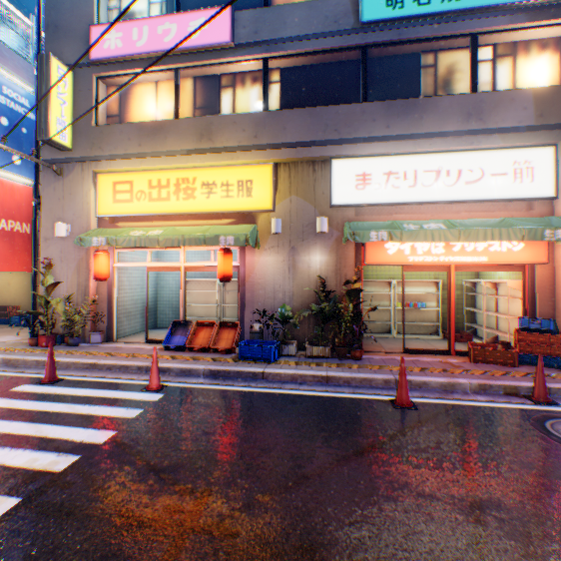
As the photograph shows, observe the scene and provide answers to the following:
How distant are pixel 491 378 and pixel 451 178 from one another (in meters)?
4.94

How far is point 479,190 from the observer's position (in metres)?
8.31

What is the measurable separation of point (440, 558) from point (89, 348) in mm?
9231

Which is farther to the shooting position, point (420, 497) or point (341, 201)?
point (341, 201)

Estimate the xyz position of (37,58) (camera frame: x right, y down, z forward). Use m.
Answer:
(-8.15, -7.45, 10.15)

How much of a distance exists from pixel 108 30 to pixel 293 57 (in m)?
5.80

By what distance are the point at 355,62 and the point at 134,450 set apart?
10.8 meters

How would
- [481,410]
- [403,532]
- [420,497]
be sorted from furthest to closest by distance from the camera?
1. [481,410]
2. [420,497]
3. [403,532]

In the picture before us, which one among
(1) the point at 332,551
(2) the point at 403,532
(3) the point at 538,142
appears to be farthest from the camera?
(3) the point at 538,142

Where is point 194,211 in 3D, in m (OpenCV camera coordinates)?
(-2.58, -2.08, 9.33)

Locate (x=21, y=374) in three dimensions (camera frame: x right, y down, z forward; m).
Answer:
(-6.00, 2.17, 7.23)

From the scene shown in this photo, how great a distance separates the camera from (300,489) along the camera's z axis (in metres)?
3.50

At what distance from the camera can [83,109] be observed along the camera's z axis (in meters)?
9.66

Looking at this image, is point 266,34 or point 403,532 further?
point 266,34

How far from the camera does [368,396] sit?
622cm

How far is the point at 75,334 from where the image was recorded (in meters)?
9.30

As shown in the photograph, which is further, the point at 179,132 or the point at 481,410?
the point at 179,132

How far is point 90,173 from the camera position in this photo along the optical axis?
31.6 feet

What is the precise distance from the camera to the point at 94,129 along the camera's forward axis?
31.5 feet

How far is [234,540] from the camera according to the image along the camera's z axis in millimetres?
2813

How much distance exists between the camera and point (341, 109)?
8.62 metres

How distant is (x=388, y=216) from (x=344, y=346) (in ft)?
12.2

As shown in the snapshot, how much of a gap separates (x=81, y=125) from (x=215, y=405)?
9.63 m
